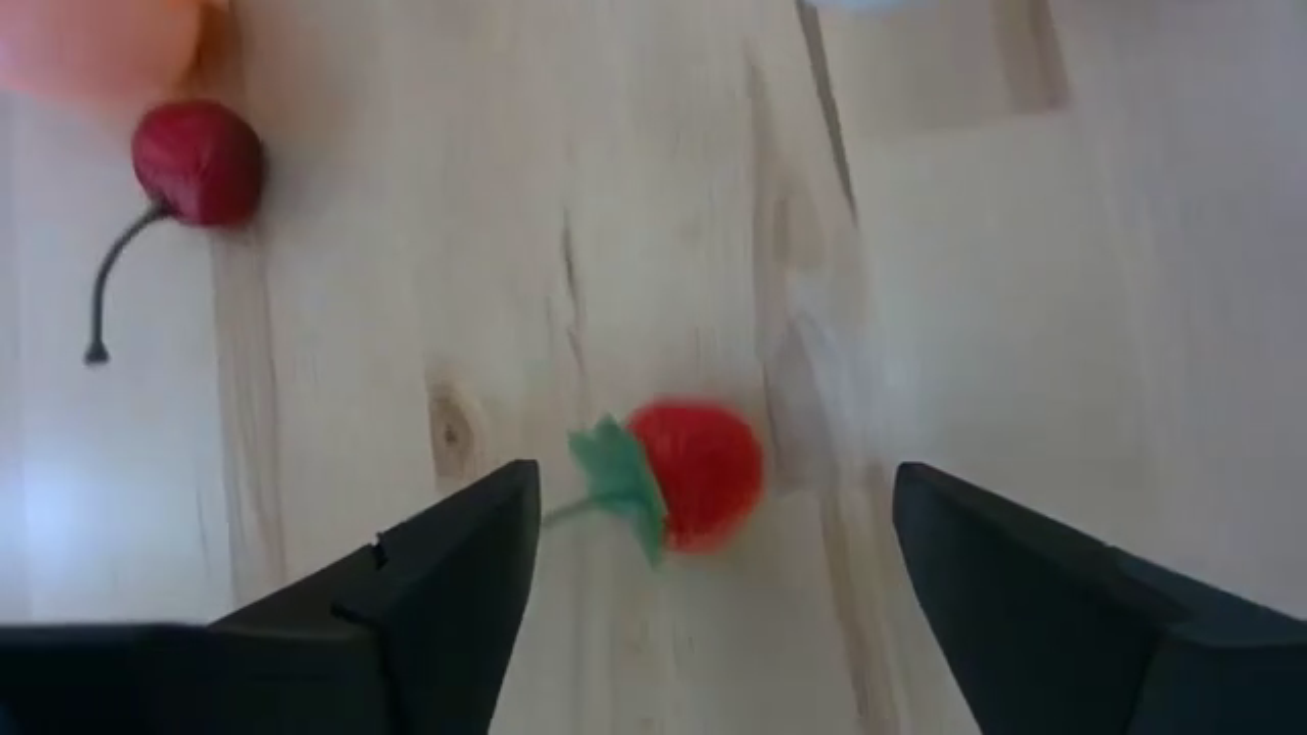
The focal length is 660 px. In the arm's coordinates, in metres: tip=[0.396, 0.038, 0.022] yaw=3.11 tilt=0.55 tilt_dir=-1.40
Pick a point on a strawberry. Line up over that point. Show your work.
Strawberry: pixel (691, 474)
Where the gripper would land: (720, 489)
Offset right in the picture: about -0.005 m
Offset up in the picture: about 0.003 m
Picture right, in the arm's axes = (cos(yaw), sin(yaw)) = (cos(3.11), sin(3.11)) = (-1.000, 0.032)
Picture up, in the arm's axes = (-sin(yaw), cos(yaw)) = (-0.032, -1.000)
Move = offset right * picture right + offset up * picture up = -0.005 * (-1.000, 0.032) + 0.003 * (-0.032, -1.000) = (0.005, -0.003) m
Goal = tip + move = (0.396, 0.038) + (0.005, -0.003) = (0.401, 0.035) m
Length of the move = sqrt(0.005^2 + (-0.003)^2) = 0.006 m
Lined up already (within 0.02 m)? 0.006 < 0.02, so yes
